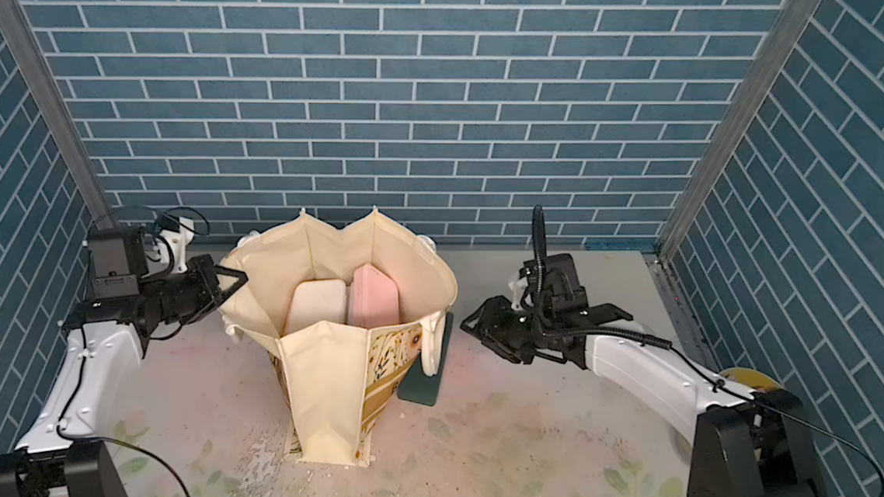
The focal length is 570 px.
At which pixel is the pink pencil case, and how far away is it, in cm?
(374, 295), 92.9 cm
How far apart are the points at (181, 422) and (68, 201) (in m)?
0.477
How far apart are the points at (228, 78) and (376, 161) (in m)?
0.304
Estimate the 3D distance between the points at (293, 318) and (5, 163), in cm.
50.7
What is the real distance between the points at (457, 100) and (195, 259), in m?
0.545
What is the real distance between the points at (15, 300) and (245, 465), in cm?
45.0
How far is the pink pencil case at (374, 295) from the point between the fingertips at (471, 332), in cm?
16.9
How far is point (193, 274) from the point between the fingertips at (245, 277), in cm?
10.5
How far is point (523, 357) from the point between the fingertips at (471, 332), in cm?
10.7
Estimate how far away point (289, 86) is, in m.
0.983
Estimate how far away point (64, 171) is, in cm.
106.8
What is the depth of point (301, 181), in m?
1.138
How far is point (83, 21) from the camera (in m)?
0.898
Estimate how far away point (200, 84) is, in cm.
98.0
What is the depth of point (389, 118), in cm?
102.9
